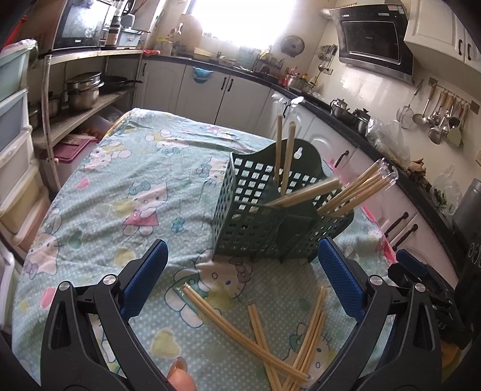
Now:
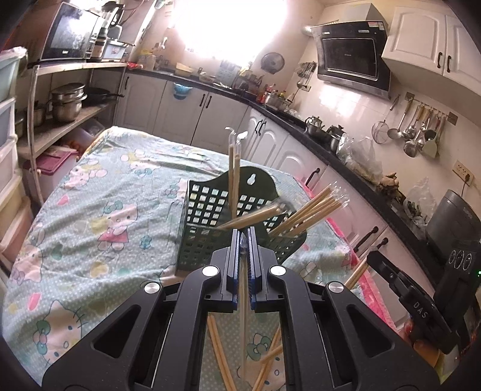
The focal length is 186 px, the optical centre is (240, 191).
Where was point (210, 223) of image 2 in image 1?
[251, 201]
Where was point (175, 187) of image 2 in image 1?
[206, 166]
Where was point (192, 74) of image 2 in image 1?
[211, 58]
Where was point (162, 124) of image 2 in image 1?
[183, 109]
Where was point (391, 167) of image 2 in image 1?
[417, 153]
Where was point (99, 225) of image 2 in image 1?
[124, 207]
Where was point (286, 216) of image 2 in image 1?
[329, 195]
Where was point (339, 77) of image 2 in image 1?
[361, 60]
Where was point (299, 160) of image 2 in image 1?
[327, 143]
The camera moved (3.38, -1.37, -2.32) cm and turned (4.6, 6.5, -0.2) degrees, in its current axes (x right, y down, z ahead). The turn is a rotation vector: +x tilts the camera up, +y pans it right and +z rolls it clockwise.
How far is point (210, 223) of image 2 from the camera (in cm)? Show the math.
Same point in image 1: (251, 201)
Lens distortion: small
Corrected for the turn = (251, 201) rotated by (-4.6, -6.5, 0.2) degrees = (230, 216)
Shift in x = 230 − 210 = 20 px
Pixels from centre = 230 − 240 = -10 px
Depth = (focal length × move right − pixels from centre × move ahead) / shift = (186 × 3.38 − (-10) × (-2.32)) / 20 = (628.68 − 23.2) / 20 = 605.48 / 20 = 30.3 cm
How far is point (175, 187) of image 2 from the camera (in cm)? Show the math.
Same point in image 1: (206, 166)
Lens distortion: small
Corrected for the turn = (206, 166) rotated by (-4.6, -6.5, 0.2) degrees = (184, 180)
Shift in x = 184 − 175 = 9 px, too small to triangulate
Depth ≈ 41.5 cm
